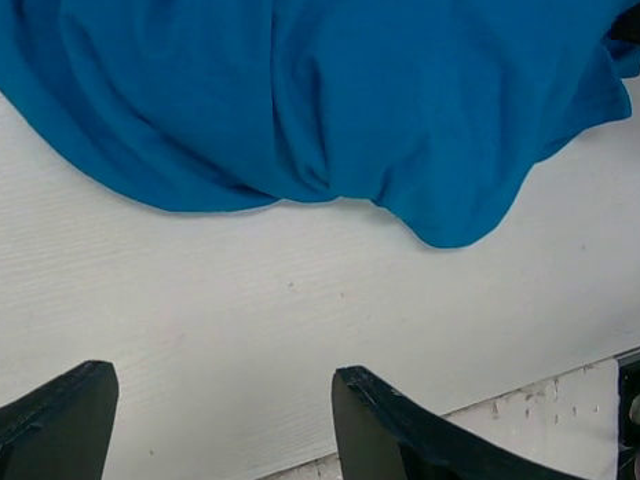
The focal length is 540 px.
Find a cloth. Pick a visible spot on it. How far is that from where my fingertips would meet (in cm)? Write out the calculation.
Where the fingertips would meet: at (222, 373), depth: about 14.9 cm
Cloth: at (414, 94), depth: about 25.5 cm
Ahead = object depth - fingertip depth = 25.5 - 14.9 = 10.6 cm
Right of the fingertips: about 8.8 cm
Down from the fingertips: about -12.1 cm
Total distance = sqrt(ahead^2 + right^2 + down^2) = sqrt(10.6^2 + 8.8^2 + (-12.1)^2) = 18.3 cm
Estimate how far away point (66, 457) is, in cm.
11.0
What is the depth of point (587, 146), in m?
0.368
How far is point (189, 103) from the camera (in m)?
0.244
